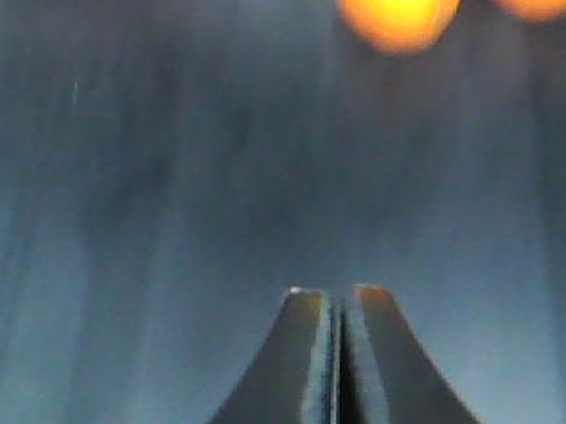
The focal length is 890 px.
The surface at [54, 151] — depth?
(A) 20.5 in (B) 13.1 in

A

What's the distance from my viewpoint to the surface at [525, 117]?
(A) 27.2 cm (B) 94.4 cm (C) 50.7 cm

C

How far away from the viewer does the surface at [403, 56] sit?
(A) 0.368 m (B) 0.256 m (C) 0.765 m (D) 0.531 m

D

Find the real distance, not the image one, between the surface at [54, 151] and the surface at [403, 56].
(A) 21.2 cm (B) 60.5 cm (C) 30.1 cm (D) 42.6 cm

A

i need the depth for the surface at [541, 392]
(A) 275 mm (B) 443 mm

B

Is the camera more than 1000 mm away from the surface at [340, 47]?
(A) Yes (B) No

B

